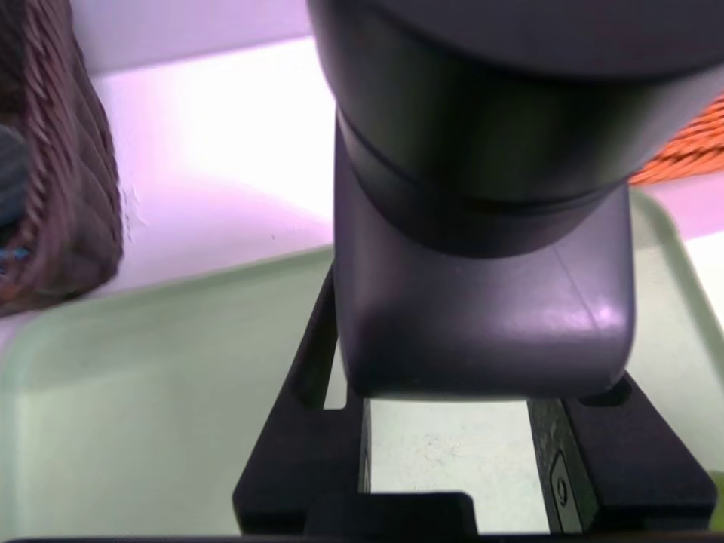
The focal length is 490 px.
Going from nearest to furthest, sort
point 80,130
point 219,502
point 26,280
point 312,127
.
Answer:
point 26,280 → point 80,130 → point 219,502 → point 312,127

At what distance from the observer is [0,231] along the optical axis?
27.9 centimetres

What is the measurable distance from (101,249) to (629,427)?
0.857ft

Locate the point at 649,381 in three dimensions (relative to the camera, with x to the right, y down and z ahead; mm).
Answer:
(157, 60, 252)

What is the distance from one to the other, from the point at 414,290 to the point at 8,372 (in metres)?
0.30

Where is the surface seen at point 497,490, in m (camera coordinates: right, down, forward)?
(0.069, 0.111, 0.239)

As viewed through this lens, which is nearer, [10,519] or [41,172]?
[41,172]

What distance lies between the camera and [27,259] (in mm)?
189

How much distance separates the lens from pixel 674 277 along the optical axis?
27.0cm

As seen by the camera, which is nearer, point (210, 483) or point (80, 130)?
point (80, 130)

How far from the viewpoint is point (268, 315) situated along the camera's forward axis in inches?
11.05

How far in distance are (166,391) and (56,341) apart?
2.81 inches

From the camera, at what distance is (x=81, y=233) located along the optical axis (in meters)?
0.23

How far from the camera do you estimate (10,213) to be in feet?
0.90

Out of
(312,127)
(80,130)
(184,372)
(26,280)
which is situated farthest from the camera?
(312,127)

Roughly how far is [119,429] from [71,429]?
0.084 ft

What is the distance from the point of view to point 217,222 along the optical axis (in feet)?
1.01

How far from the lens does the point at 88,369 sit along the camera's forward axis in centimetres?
27.7

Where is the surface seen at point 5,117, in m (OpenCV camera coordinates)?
(-0.223, -0.097, 0.323)

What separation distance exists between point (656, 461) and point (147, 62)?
14.93 inches

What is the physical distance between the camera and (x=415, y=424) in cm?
25.4

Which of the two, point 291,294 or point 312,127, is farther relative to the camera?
point 312,127
